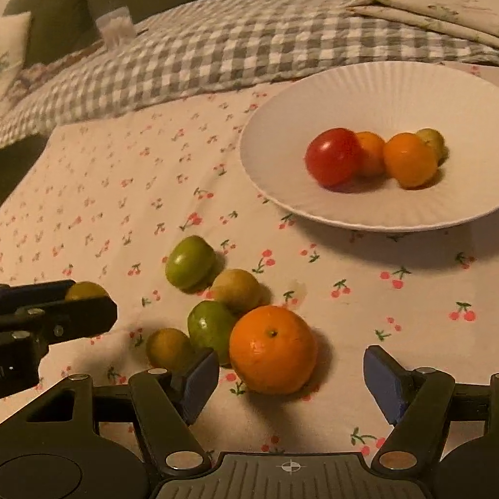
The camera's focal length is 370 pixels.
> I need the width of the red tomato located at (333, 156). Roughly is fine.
About 4 centimetres across.
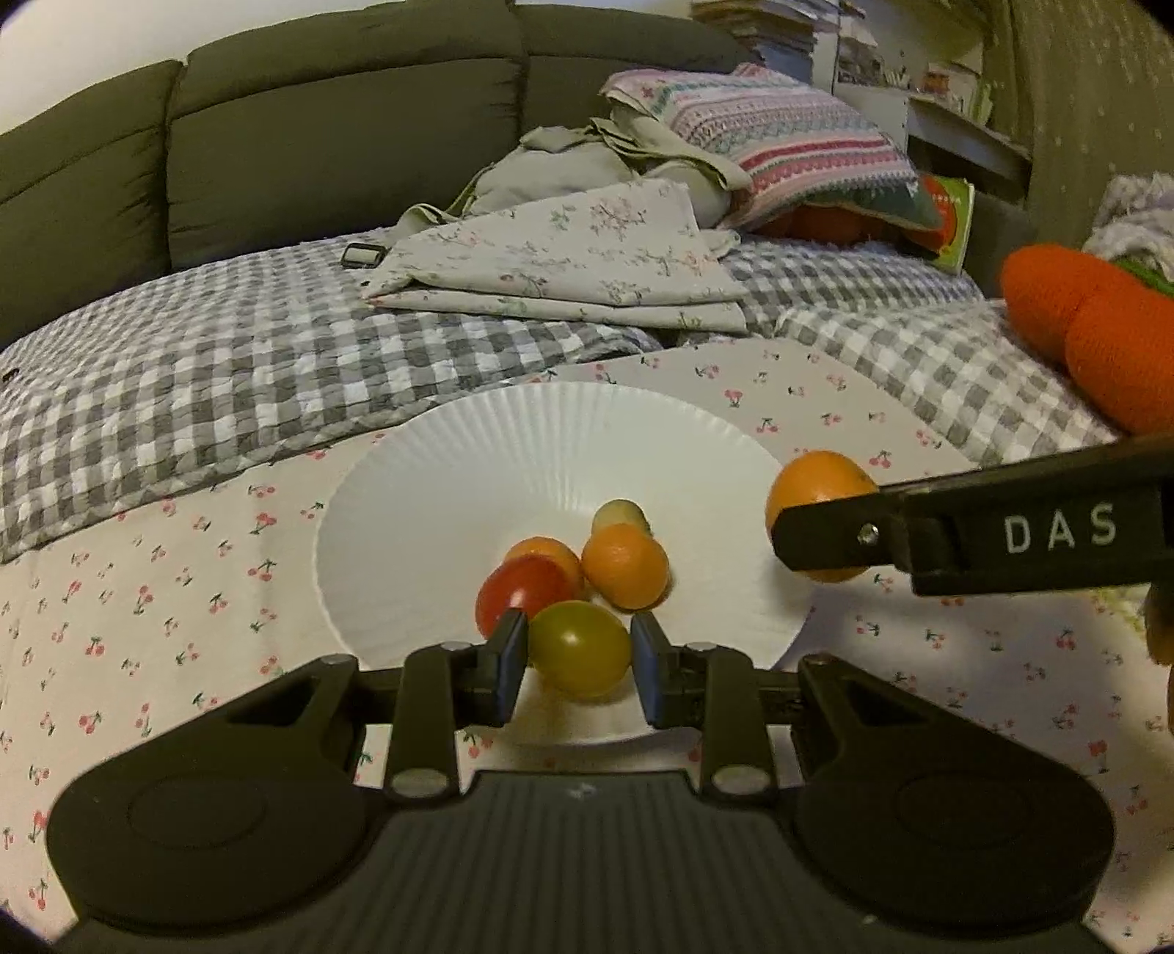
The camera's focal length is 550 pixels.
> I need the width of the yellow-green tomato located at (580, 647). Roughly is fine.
About 3 centimetres across.
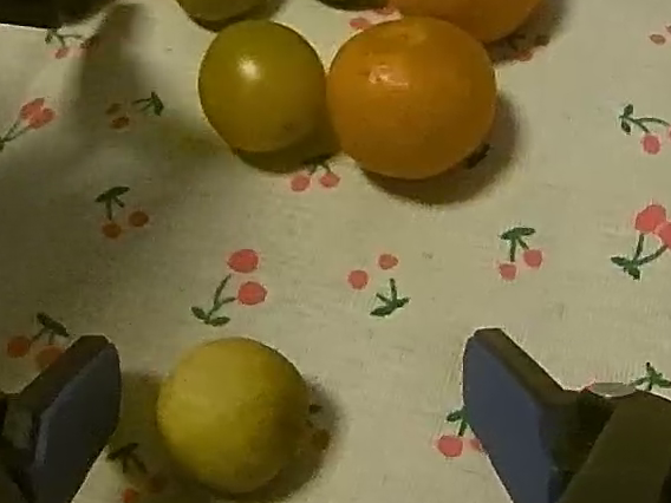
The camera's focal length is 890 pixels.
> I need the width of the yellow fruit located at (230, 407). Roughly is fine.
About 3 centimetres across.
